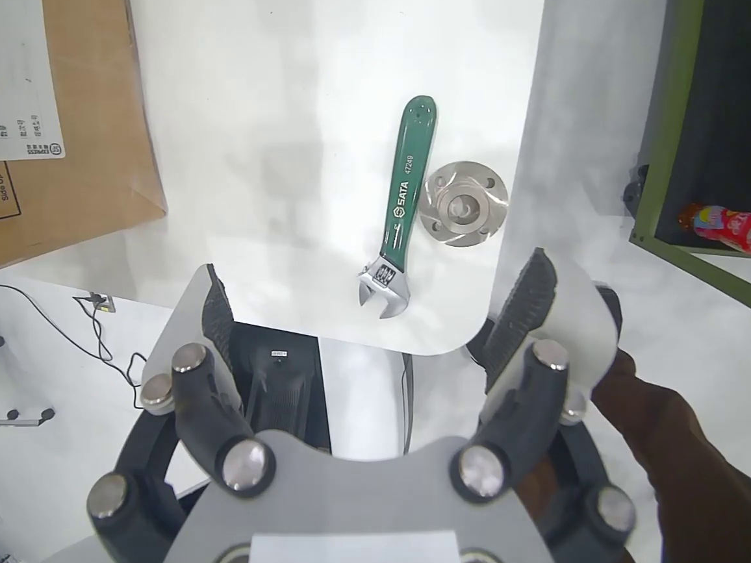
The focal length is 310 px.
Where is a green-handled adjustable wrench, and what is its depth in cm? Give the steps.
Pixel: (383, 276)
Opposite edges: (382, 295), (412, 99)
Span in pixels = sqrt((412 - 382)^2 + (295 - 99)^2) = 198 px
True span ≈ 13.6 cm
Distance = focal length * true span / span in pixels = 310 * 13.6 / 198 = 21.3 cm
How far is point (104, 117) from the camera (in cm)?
21.5
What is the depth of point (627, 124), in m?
0.668
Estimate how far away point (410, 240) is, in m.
0.226
